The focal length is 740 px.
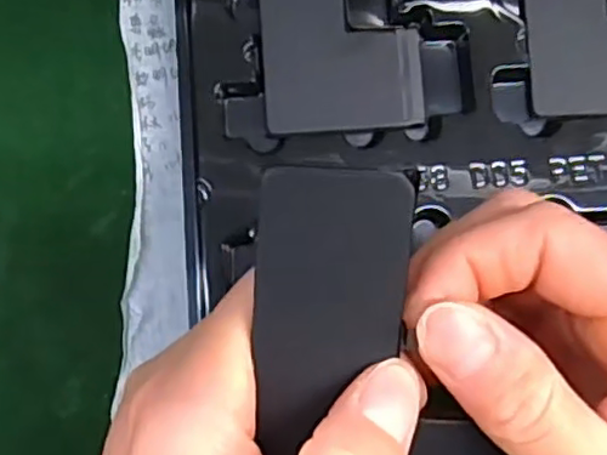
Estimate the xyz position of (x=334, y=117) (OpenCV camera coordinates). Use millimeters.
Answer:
(12, -41, 274)

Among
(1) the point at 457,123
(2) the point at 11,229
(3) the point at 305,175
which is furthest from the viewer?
(2) the point at 11,229

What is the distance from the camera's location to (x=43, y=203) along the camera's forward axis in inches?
12.11

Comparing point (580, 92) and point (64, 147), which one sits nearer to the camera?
point (580, 92)

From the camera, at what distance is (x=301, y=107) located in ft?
0.899

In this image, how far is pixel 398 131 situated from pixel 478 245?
0.116 m

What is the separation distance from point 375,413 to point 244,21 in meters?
0.167

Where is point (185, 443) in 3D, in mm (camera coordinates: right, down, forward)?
(-24, 44, 154)

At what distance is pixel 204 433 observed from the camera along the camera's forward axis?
155mm

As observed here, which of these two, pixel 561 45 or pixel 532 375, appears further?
pixel 561 45

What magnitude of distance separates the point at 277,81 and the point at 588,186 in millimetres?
119

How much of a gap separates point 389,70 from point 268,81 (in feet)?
0.148

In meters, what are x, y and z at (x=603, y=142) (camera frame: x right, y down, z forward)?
(0.110, -0.031, 0.270)

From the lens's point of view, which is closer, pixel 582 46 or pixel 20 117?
pixel 582 46

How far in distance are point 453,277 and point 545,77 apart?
0.466 feet

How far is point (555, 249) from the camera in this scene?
0.162 meters

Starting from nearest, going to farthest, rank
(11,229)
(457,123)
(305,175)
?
(305,175), (457,123), (11,229)

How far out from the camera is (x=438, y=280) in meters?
0.166

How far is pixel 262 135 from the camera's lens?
10.72 inches

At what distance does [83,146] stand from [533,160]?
0.180 m

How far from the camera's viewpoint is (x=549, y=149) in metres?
0.268

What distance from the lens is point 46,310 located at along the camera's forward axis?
0.302 meters

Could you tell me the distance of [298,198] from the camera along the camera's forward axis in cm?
15.1
